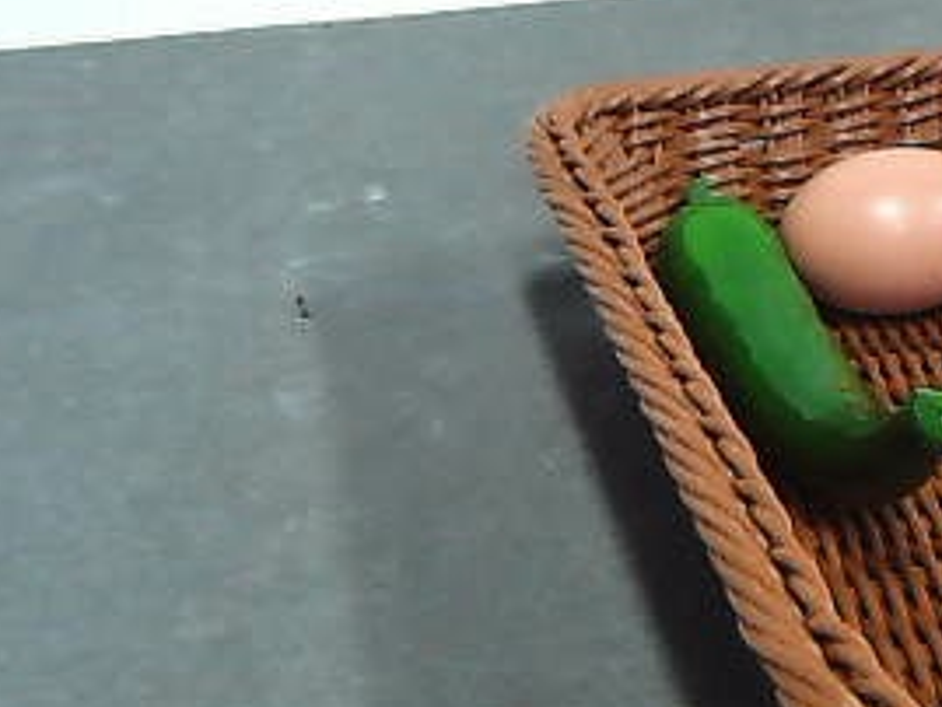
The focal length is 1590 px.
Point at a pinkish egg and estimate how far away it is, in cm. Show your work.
Position in the image: (894, 229)
Edge pixels: (894, 148), (894, 313)
Size in the image = 313 − 148 = 165 px
Actual size ≈ 4.3 cm
Distance from the camera = focal length × actual size / size in the image = 1590 × 4.3 / 165 = 41.4 cm
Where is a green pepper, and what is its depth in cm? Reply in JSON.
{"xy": [863, 449], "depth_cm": 33.1}
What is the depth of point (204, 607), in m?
0.35
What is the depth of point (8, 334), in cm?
46.9
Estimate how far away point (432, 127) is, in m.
0.60
